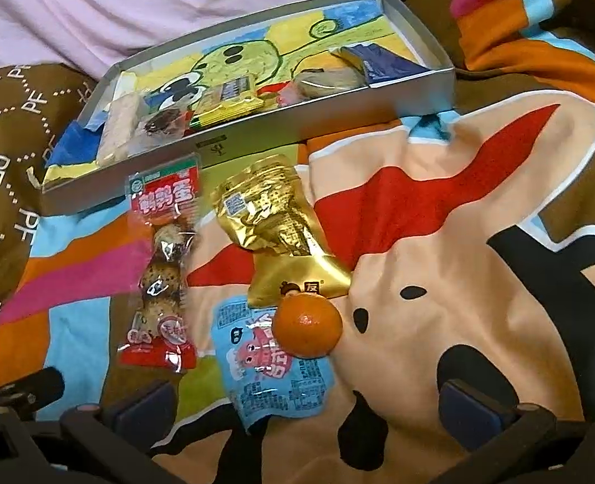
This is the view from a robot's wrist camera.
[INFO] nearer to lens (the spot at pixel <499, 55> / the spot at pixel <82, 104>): the spot at pixel <499, 55>
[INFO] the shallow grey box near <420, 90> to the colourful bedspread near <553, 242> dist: 15.2 centimeters
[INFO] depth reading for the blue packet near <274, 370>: 21.2 centimeters
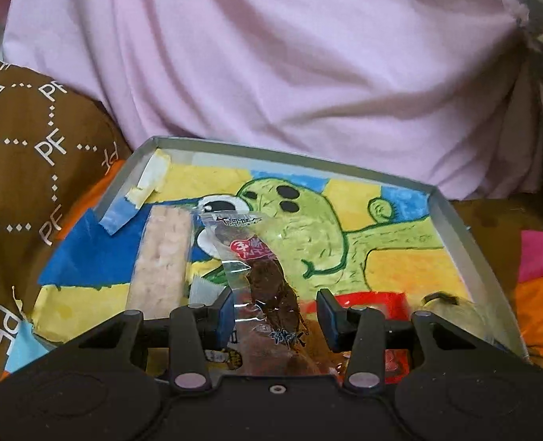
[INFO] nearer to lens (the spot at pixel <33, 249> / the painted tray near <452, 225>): the spot at pixel <33, 249>
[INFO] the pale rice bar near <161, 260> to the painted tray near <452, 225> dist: 29.4 centimeters
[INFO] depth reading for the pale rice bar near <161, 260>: 18.5 centimeters
